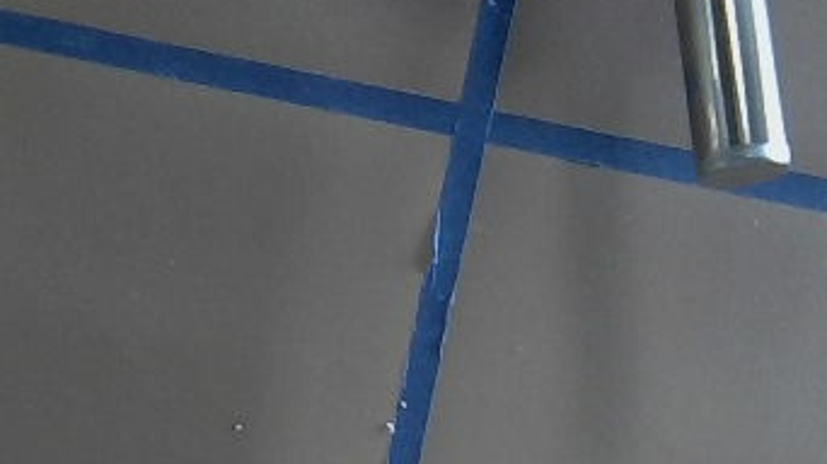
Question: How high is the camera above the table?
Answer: It's 34.4 cm up.

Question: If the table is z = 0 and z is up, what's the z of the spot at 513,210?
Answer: Its height is 0.0 cm.

